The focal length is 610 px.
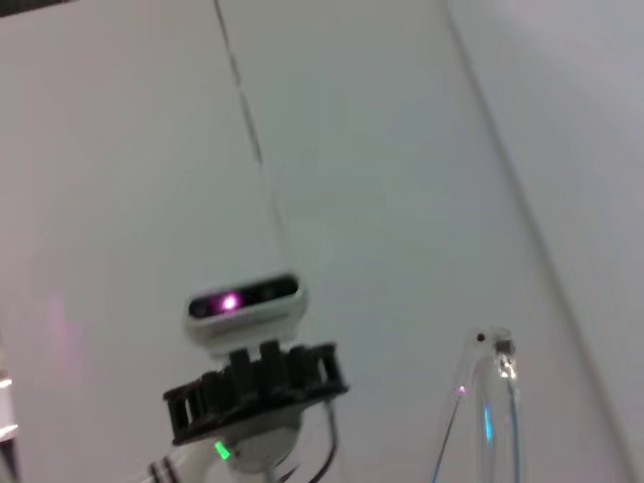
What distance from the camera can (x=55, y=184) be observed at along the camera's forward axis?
0.872 m

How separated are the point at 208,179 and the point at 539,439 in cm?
58.0

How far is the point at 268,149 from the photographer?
2.978ft

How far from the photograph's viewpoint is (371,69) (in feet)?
3.112

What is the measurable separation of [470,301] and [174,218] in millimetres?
438

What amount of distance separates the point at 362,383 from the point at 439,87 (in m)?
0.469

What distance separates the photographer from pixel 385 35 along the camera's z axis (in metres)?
0.962

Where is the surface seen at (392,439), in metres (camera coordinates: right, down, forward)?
(0.084, 0.259, 0.806)

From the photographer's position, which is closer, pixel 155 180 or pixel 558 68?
pixel 558 68

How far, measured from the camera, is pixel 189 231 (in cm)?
86.8

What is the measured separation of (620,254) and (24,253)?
30.10 inches

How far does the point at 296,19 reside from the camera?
0.955 m

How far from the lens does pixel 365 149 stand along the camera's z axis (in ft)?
3.016

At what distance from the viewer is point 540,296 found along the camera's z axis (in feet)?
2.875

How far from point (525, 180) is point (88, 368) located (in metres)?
0.664

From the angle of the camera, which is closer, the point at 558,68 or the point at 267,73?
the point at 558,68

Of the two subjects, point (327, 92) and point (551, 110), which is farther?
point (327, 92)

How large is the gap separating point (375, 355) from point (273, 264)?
0.631ft

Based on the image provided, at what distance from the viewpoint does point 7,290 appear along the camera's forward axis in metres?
0.830

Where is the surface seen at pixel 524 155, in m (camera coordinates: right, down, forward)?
(0.281, -0.126, 0.879)

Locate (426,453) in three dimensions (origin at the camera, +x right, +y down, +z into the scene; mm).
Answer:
(127, 276, 803)
